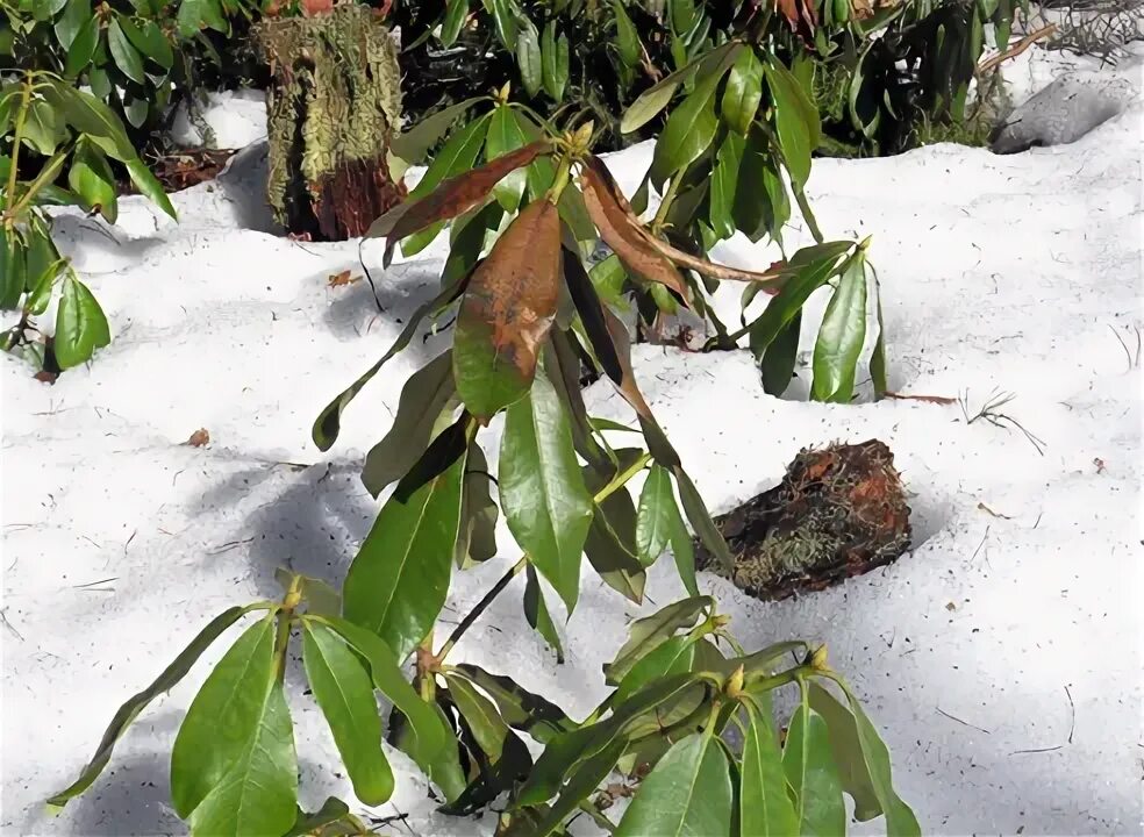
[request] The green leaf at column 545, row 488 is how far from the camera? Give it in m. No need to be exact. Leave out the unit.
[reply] 0.9
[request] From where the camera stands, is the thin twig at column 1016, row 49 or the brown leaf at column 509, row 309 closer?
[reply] brown leaf
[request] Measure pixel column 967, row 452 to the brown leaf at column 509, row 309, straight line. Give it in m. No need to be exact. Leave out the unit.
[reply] 0.7
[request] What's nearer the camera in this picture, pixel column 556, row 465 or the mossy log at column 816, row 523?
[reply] pixel column 556, row 465
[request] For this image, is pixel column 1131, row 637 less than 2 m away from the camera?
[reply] yes
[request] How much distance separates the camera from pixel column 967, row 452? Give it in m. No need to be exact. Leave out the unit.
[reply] 1.4
